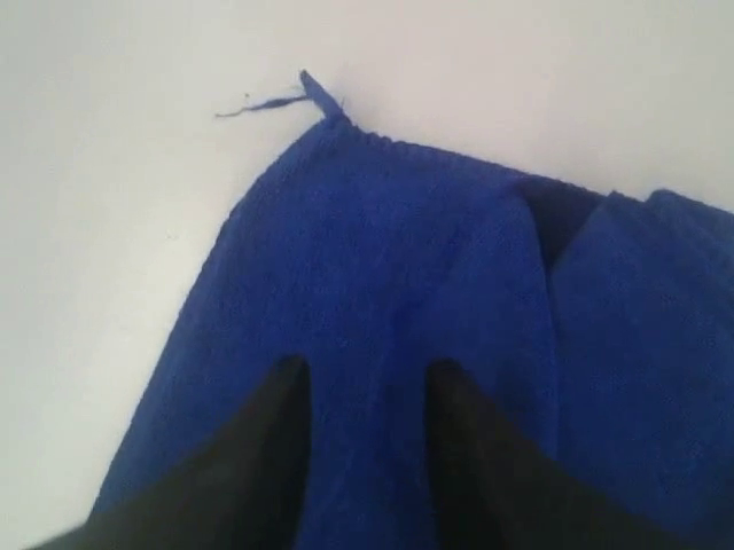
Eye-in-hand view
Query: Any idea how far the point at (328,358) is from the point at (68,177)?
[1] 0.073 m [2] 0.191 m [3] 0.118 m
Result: 3
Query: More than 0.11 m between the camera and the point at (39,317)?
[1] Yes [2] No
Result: 1
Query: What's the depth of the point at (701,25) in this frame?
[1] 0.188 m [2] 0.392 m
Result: 1
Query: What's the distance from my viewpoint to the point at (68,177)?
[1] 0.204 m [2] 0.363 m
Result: 1
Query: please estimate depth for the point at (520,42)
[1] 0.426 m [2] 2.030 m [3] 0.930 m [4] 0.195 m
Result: 4
